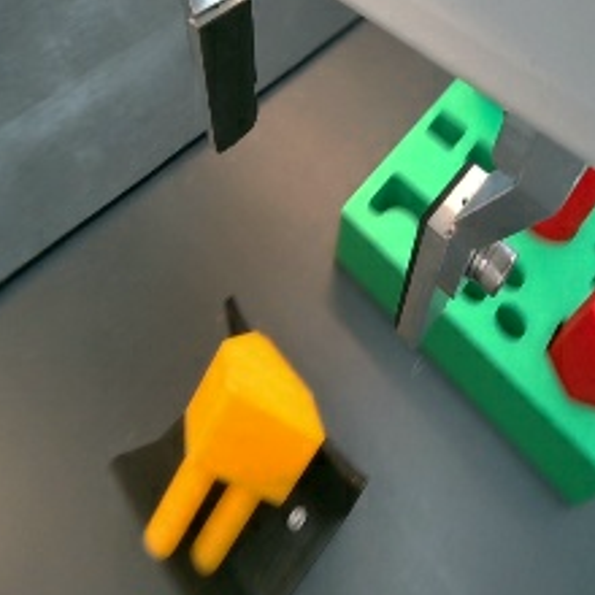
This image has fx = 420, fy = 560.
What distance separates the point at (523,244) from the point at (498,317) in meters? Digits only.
0.050
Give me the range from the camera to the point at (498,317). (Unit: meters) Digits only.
0.317
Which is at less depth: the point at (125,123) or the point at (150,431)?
point at (150,431)
